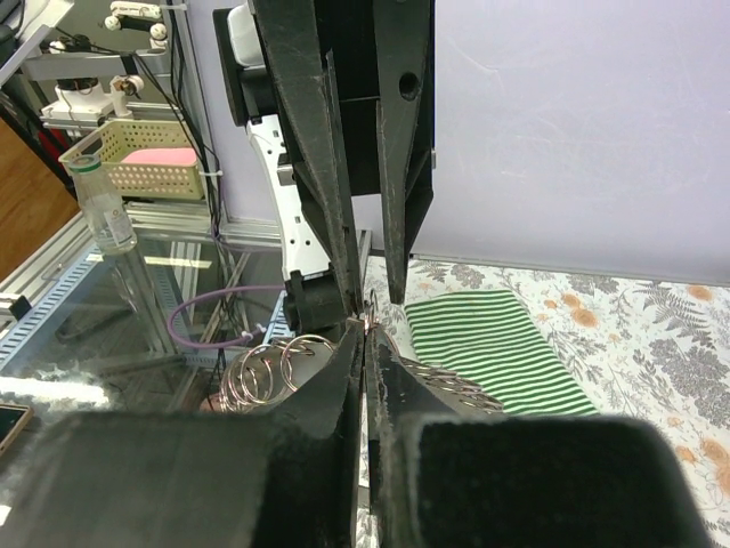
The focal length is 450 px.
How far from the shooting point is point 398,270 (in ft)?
0.545

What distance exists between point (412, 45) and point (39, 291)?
0.788 m

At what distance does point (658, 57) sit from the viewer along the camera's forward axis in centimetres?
62.6

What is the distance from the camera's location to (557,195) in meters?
0.781

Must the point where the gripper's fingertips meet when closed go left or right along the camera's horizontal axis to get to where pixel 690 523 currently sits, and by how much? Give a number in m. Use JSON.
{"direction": "right", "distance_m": 0.022}

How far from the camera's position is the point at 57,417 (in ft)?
1.795

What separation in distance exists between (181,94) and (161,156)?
0.335 metres

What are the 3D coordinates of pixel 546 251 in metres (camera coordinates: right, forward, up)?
(0.342, 0.857, 0.053)

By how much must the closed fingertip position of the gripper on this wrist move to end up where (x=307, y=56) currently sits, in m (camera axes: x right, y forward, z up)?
(-0.022, 0.011, 0.099)

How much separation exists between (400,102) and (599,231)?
2.529 ft

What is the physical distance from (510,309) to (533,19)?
41.7 cm

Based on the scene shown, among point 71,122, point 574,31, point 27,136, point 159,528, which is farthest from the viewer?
point 27,136

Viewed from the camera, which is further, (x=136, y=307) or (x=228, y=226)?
(x=228, y=226)

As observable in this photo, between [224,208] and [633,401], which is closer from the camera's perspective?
[633,401]

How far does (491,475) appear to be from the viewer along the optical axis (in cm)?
3.1

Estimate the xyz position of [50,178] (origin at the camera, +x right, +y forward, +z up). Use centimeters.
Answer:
(-152.5, 211.5, 48.1)

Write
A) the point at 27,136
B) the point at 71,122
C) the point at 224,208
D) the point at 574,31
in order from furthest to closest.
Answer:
the point at 27,136 → the point at 71,122 → the point at 224,208 → the point at 574,31

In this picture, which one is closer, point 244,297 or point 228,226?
point 244,297

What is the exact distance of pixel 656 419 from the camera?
0.574 m

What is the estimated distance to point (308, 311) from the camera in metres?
0.523

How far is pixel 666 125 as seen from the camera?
68.3cm

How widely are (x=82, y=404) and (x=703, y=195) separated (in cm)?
99.9

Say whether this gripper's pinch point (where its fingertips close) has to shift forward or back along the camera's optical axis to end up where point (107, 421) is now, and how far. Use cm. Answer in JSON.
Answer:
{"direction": "back", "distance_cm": 11.5}

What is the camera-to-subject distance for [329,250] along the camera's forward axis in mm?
198

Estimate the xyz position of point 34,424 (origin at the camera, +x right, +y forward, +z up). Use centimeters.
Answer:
(-40.7, 53.7, -17.6)

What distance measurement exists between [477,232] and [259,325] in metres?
0.438

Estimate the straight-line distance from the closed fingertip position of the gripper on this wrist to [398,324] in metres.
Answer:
0.539
